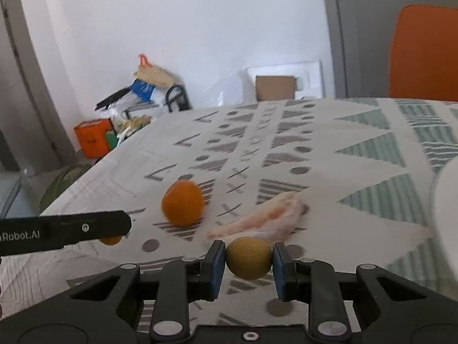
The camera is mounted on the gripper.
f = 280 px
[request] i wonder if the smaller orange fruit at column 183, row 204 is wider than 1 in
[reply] Yep.
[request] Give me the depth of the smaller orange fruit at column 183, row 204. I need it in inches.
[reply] About 9.5 in.
